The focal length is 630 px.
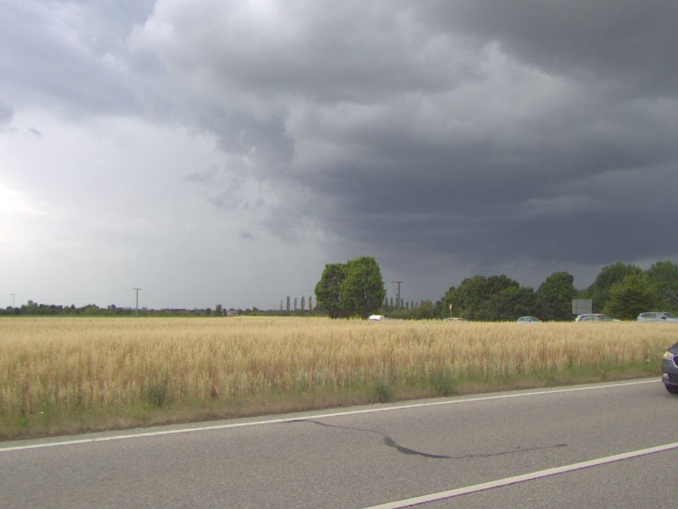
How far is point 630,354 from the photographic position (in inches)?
670

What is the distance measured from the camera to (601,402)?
9609 mm

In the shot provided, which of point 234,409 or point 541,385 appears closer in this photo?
point 234,409

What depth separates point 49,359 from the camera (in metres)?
9.02

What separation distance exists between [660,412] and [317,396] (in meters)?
4.71

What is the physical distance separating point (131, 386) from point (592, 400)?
279 inches

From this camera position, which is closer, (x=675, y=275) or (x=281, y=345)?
(x=281, y=345)

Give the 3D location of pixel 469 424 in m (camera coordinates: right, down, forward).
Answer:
(1.58, 1.99, 7.66)

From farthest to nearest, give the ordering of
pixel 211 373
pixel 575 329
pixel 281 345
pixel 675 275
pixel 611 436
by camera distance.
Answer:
pixel 675 275 → pixel 575 329 → pixel 281 345 → pixel 211 373 → pixel 611 436

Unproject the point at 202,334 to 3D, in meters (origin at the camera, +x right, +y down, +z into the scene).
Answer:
(-2.48, 1.38, 11.17)

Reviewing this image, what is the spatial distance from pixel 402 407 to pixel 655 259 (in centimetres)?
8234

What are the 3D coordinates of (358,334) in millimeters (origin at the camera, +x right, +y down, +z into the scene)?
(404, 1619, 13144)

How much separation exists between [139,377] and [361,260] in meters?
65.0

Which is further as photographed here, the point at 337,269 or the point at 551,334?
the point at 337,269

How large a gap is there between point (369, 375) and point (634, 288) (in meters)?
72.5

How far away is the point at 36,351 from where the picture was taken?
9.23 meters

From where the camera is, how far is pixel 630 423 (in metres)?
8.04

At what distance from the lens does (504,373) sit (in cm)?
1215

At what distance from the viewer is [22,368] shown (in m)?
8.55

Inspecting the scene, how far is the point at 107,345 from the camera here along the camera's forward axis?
9.85 meters

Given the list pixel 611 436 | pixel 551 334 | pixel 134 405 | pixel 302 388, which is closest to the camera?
pixel 611 436

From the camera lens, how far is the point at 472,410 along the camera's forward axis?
28.1 feet

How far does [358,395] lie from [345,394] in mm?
250
